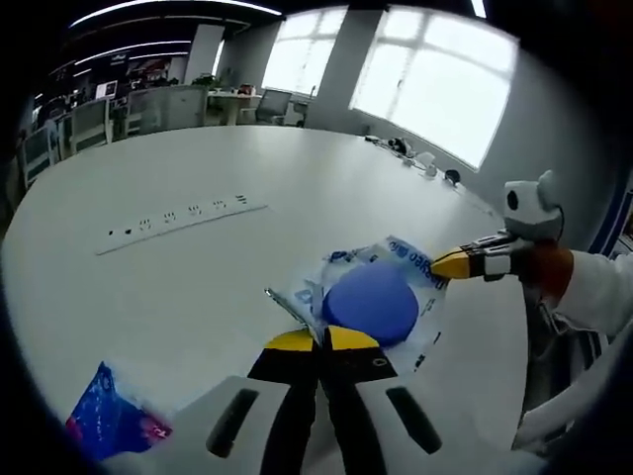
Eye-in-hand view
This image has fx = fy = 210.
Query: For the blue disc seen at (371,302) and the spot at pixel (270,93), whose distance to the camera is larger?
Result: spot at pixel (270,93)
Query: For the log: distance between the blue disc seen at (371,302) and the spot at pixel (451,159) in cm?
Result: 217.8
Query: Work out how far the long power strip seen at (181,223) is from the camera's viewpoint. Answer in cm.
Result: 24.4
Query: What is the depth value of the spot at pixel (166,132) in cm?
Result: 52.7
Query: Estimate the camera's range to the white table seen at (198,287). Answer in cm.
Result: 18.5
